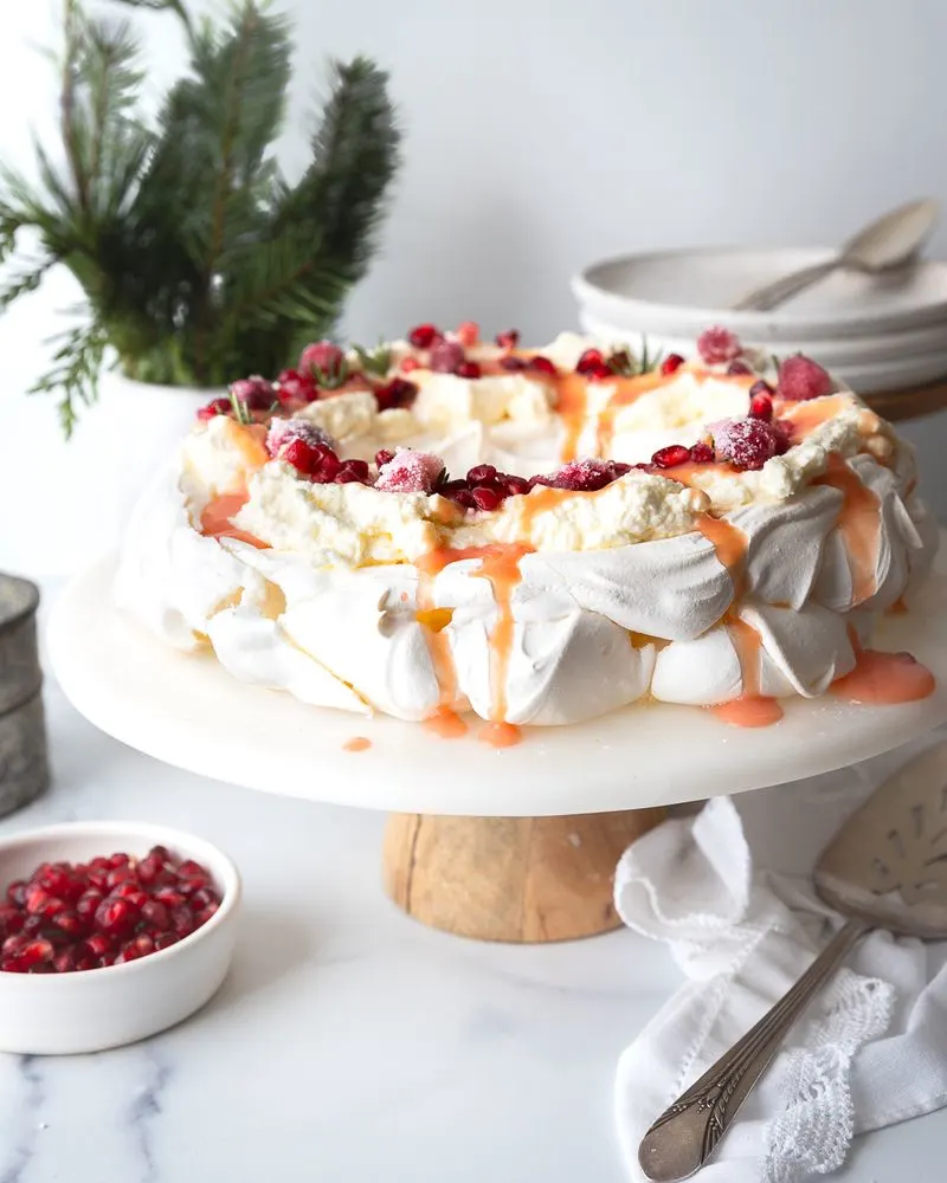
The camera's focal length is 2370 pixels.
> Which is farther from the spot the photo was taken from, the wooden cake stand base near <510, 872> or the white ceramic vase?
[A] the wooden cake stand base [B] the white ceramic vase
B
